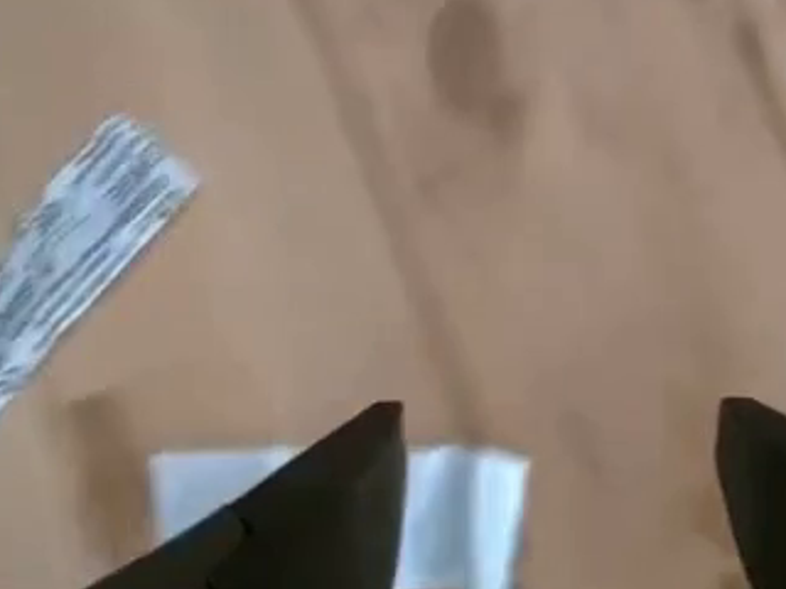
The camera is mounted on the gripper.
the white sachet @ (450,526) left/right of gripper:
left
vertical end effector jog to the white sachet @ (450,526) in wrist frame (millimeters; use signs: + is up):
-41
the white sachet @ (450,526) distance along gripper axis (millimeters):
34
